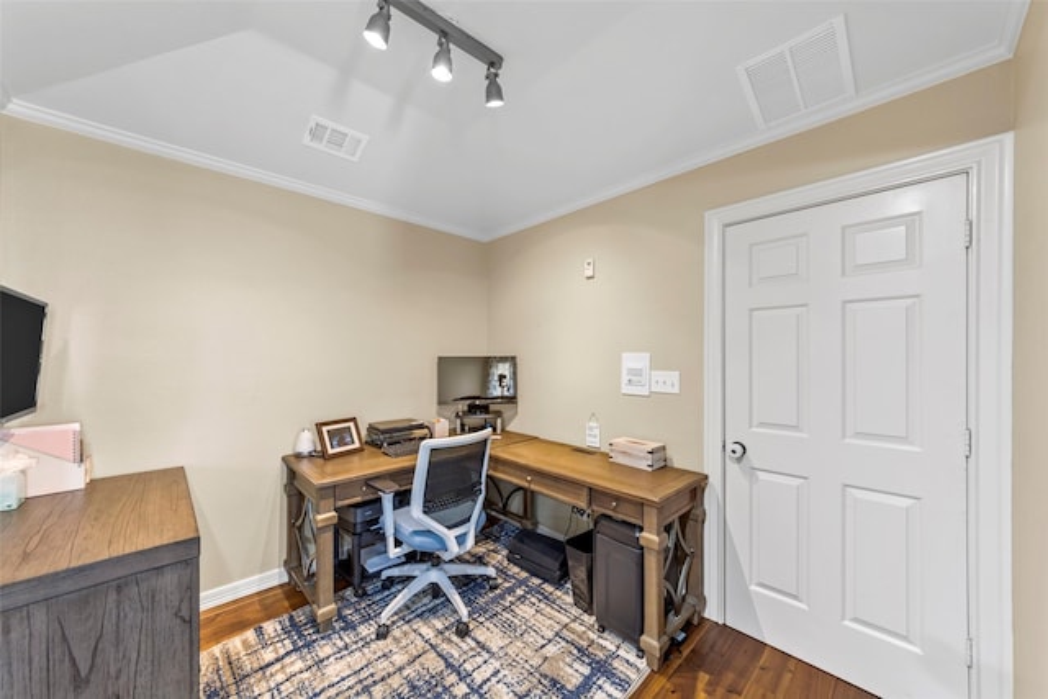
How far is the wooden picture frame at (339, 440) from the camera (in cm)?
247.5
